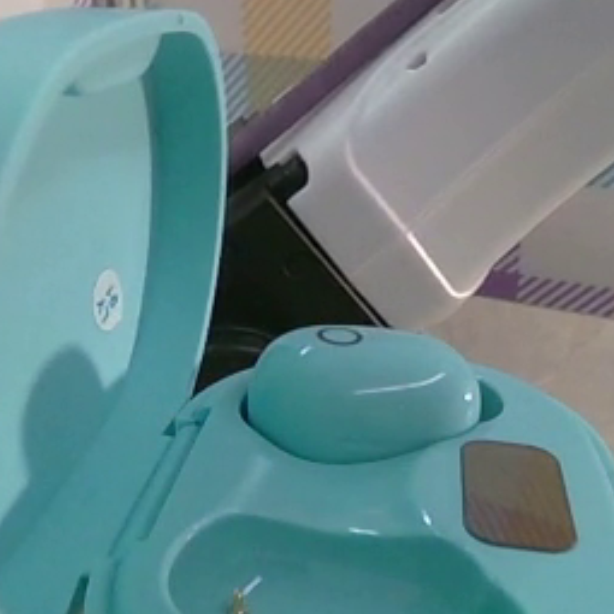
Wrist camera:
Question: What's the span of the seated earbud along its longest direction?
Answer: 0.021 metres

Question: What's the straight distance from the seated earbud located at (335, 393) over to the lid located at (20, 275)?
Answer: 0.028 metres

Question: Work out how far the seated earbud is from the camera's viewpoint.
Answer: 0.082 metres

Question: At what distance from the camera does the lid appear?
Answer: 0.071 metres

